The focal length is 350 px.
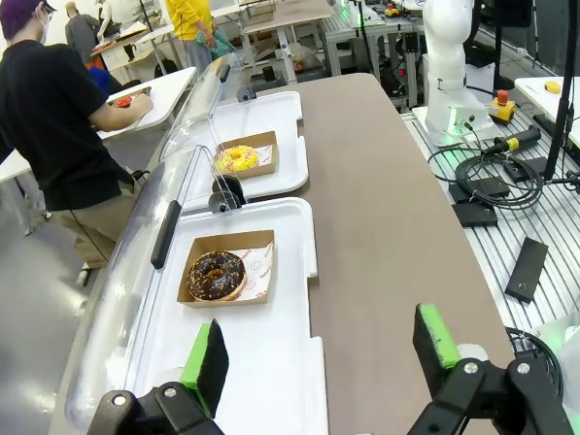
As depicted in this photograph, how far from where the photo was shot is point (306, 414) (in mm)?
368

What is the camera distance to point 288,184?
65.9 cm

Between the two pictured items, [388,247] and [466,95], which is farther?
[466,95]

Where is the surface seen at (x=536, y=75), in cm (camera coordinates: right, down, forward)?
(247.9, -142.8, 271.0)

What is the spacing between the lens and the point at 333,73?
241.8 cm

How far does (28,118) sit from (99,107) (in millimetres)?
217

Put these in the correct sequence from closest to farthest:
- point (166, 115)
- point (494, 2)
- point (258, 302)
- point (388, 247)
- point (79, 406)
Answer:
point (79, 406)
point (258, 302)
point (388, 247)
point (166, 115)
point (494, 2)

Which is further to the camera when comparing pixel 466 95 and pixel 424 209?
pixel 466 95

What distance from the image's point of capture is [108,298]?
35.1cm

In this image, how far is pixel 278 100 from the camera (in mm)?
976

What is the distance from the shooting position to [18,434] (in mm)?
1162

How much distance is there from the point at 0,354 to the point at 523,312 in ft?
8.475

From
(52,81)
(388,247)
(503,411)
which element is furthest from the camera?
(52,81)

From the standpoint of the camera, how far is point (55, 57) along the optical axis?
728 mm

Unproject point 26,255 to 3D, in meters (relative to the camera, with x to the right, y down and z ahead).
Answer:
(-2.098, 0.305, 2.244)

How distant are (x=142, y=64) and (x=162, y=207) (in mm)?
4059

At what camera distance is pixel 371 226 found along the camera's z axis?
57.4cm

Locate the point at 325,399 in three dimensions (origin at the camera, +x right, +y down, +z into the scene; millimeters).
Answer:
(42, 212, 371)

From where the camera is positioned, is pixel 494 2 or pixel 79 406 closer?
pixel 79 406

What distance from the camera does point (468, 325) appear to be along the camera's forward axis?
410 millimetres

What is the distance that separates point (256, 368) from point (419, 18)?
2367 mm

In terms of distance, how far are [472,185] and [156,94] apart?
1268mm

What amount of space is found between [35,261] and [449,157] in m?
2.717
